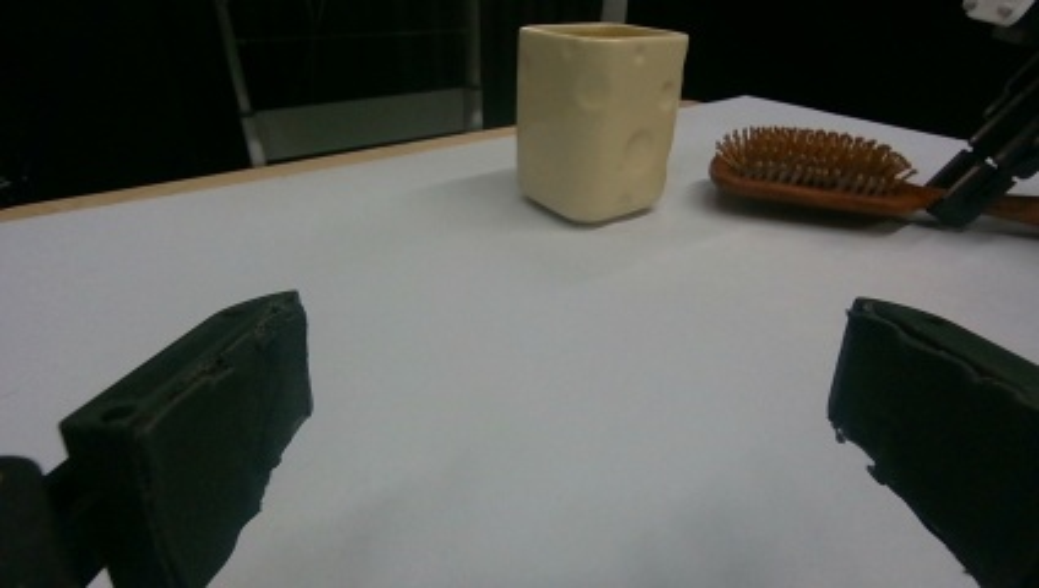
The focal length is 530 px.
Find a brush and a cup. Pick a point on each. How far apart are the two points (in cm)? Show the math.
Brush: pixel (812, 167), depth: about 35.8 cm
Cup: pixel (601, 67), depth: about 28.9 cm
Difference in the image plane: about 15.8 cm
Depth difference = 35.8 - 28.9 = 6.9 cm
Total distance = sqrt(difference in the image plane^2 + depth difference^2) = sqrt(15.8^2 + 6.9^2) = 17.2 cm
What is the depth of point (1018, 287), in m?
0.29
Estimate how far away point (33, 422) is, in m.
0.19
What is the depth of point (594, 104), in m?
0.30
